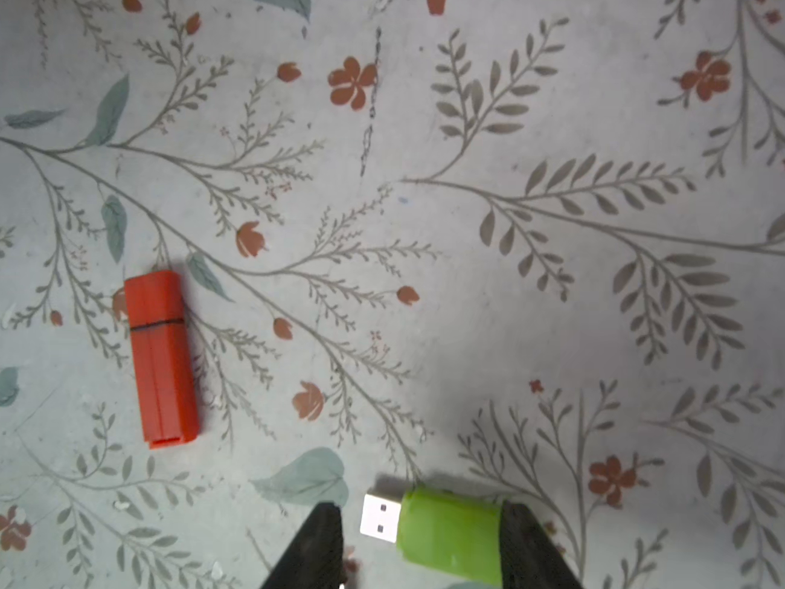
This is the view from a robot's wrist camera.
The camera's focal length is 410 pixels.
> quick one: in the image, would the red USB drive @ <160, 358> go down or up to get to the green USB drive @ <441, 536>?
Down
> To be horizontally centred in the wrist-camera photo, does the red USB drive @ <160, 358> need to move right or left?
Right
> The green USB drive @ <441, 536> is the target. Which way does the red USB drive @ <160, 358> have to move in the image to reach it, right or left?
Right
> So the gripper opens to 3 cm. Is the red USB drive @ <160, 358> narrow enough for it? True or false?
True
